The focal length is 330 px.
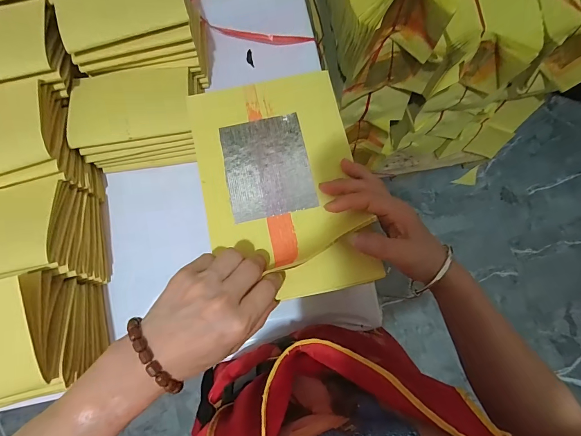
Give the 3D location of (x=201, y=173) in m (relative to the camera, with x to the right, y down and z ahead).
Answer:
(-0.091, -0.045, 0.335)

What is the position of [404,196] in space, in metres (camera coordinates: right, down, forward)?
(0.525, -0.101, 1.507)

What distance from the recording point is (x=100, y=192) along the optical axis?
1.571 ft

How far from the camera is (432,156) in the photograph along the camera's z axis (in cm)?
137.5

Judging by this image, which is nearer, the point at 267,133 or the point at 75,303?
the point at 267,133

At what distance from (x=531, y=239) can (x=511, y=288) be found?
0.229 meters

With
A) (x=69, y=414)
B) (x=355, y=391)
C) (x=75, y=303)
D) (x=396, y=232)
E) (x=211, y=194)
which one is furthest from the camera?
(x=75, y=303)

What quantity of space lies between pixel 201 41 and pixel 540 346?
1.686 metres

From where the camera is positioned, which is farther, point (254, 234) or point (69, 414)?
point (254, 234)

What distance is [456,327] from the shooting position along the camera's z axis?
1.058 feet

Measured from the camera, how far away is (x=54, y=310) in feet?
1.176

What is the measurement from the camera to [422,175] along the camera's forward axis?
1.464m

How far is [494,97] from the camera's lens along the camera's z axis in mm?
981

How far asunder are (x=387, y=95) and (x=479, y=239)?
86.3cm

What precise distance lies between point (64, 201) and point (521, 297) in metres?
1.591

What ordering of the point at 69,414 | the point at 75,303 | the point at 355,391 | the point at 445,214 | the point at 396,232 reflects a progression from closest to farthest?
1. the point at 69,414
2. the point at 355,391
3. the point at 396,232
4. the point at 75,303
5. the point at 445,214

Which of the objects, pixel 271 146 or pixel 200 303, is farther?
pixel 271 146

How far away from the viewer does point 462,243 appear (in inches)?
58.01

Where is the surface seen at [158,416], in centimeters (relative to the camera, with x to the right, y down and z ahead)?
(-49.2, 74.1, 122.1)

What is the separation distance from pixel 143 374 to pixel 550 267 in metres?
1.713

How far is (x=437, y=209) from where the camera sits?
1.463 meters

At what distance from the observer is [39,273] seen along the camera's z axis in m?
0.351

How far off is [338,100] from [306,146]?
0.563 meters
